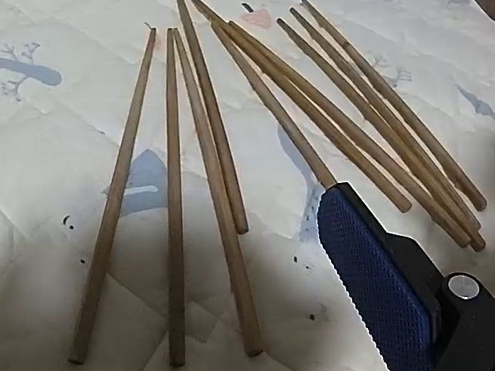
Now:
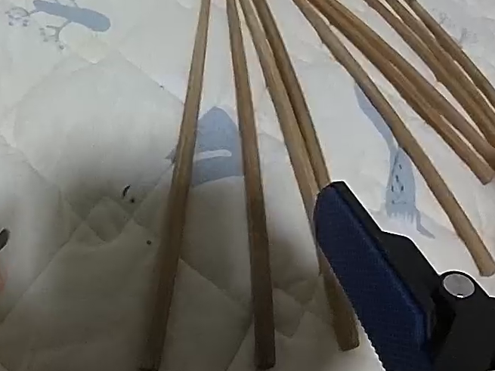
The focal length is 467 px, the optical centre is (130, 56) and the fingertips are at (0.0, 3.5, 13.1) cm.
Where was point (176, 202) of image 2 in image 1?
[107, 229]
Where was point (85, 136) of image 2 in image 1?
[33, 174]
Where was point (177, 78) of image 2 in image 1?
[116, 126]
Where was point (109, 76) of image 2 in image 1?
[56, 124]
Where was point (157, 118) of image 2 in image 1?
[96, 159]
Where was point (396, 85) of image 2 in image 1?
[320, 125]
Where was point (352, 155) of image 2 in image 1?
[268, 189]
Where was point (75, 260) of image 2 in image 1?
[21, 273]
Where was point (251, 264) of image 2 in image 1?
[169, 280]
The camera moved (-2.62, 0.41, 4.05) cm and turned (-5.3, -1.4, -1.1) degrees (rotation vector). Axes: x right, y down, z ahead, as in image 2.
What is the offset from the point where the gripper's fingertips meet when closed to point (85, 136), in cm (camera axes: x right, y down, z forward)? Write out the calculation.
In image 1: (33, 174)
Lens distortion: too large to triangulate
Depth ≈ 20.4 cm
Right of the camera = (x - centre x) × depth / focal length = (85 - 130) × 20.4 / 467 = -2.0 cm
Down from the camera = (y - centre y) × depth / focal length = (136 - 56) × 20.4 / 467 = 3.5 cm
From the fingertips = (right, down, depth) - fingertips = (-2.0, 3.5, 20.4) - (0.0, 3.5, 13.1) = (-2.0, 0.0, 7.3) cm
Between the fingers? no
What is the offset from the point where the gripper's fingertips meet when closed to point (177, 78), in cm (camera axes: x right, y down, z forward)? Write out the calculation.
In image 1: (116, 126)
Lens distortion: small
With the camera's turn undone = (116, 126) rotated by (5.3, 1.4, 1.1) degrees = (127, 82)
Disparity in x = 127 - 177 = -50 px
Pixels from centre = 127 - 130 = -3 px
Depth = (focal length × move right - pixels from centre × move ahead) / disparity = (467 × (-2.62) - (-3) × 4.05) / (-50) = (-1223.54 - (-12.15)) / (-50) = -1211.39 / (-50) = 24.2 cm
Right of the camera = (x - centre x) × depth / focal length = (177 - 130) × 24.2 / 467 = 2.4 cm
Down from the camera = (y - centre y) × depth / focal length = (78 - 56) × 24.2 / 467 = 1.1 cm
From the fingertips = (right, down, depth) - fingertips = (2.4, 1.1, 24.2) - (0.0, 3.5, 13.1) = (2.4, -2.4, 11.1) cm
Between the fingers? no
